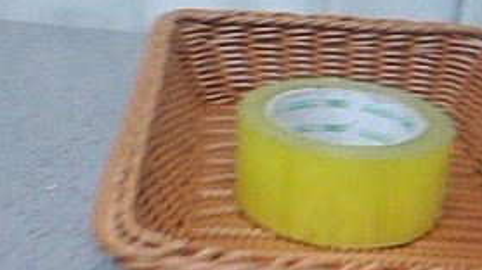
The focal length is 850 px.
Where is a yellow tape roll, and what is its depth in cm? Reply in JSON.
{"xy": [342, 160], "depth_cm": 39.3}
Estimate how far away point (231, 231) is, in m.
0.432
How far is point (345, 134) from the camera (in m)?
0.484
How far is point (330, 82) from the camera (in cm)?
48.2
